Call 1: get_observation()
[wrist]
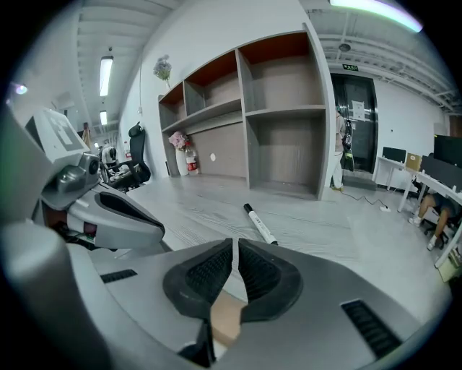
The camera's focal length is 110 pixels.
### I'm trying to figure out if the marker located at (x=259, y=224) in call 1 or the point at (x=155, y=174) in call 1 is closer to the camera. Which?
the marker located at (x=259, y=224) in call 1

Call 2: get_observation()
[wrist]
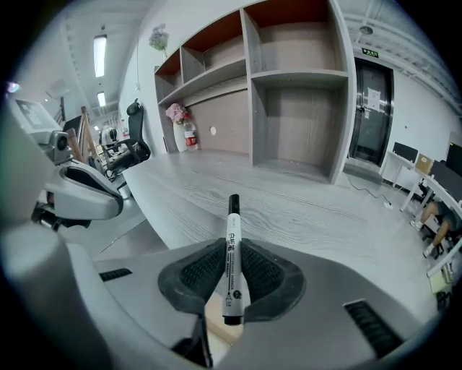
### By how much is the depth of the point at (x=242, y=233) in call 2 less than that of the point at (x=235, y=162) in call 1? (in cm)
42.2 centimeters

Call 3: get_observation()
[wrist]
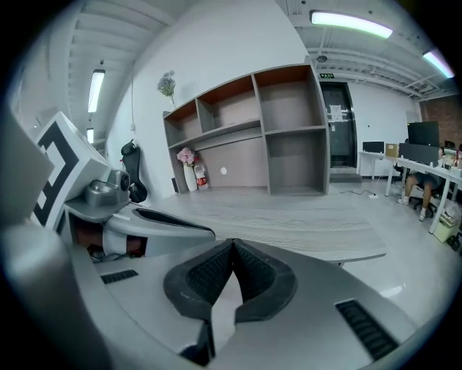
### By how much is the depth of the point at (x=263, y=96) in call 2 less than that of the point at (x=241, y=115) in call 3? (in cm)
24.3 centimeters

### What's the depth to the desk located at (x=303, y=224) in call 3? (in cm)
roughly 25.8 centimeters

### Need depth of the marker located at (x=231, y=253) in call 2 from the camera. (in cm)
roughly 10.1 centimeters

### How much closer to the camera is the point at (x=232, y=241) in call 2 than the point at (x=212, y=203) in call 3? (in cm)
40.1 centimeters

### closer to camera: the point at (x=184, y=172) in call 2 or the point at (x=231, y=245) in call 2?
the point at (x=231, y=245) in call 2

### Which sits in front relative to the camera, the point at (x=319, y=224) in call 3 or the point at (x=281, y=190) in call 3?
the point at (x=319, y=224) in call 3

